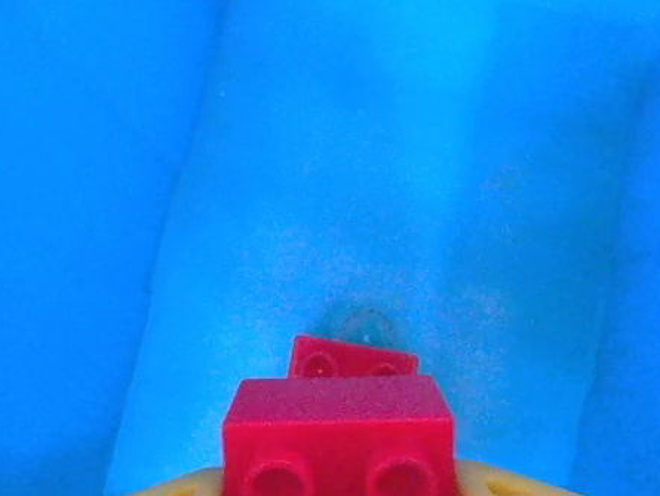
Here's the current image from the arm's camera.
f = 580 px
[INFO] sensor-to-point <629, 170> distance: 16.2 centimeters
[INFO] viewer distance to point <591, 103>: 17.2 centimeters
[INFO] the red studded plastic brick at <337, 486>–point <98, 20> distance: 10.0 centimeters
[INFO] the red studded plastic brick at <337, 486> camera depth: 7.5 centimeters
